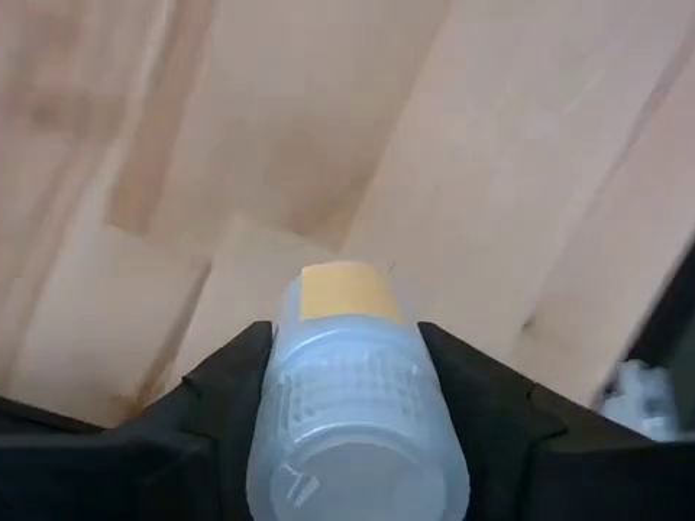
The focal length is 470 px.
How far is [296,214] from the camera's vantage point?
186mm

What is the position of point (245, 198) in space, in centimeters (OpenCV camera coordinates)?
(-4.0, -2.4, 18.1)

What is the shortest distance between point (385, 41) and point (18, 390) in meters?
0.20

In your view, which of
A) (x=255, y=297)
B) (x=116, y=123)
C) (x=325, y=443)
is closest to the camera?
(x=325, y=443)

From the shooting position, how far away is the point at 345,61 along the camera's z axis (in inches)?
6.85

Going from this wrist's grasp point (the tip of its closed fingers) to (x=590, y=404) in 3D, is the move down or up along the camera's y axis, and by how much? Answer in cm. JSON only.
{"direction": "down", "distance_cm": 5.1}

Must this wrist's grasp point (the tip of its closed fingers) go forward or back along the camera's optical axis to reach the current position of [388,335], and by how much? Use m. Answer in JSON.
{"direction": "back", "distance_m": 0.027}

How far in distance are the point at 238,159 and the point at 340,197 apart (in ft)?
0.14

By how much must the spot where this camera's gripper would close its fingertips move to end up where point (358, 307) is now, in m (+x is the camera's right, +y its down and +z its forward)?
(0.001, -0.011, -0.020)

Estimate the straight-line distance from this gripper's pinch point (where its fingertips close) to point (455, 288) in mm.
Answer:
109

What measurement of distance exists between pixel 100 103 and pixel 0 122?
0.122 ft

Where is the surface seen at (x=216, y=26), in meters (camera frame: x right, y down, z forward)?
(-0.046, -0.083, 0.162)

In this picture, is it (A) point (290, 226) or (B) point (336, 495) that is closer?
(B) point (336, 495)

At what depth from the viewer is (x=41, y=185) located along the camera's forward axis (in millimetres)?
168

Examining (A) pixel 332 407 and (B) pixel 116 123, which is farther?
(B) pixel 116 123

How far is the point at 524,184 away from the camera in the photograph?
202 millimetres

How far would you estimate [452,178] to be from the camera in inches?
7.66

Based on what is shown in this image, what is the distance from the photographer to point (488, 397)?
0.236 ft

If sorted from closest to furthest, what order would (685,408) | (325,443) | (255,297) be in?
1. (325,443)
2. (255,297)
3. (685,408)

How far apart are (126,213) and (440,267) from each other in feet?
0.43

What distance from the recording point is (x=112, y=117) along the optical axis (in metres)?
0.17

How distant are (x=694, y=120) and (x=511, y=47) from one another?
0.09 m

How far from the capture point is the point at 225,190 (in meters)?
0.18

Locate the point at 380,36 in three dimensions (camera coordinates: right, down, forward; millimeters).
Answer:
(12, -82, 174)

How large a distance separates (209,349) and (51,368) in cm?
6.6

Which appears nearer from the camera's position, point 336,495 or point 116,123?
point 336,495

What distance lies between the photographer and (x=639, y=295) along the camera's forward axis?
0.747 ft
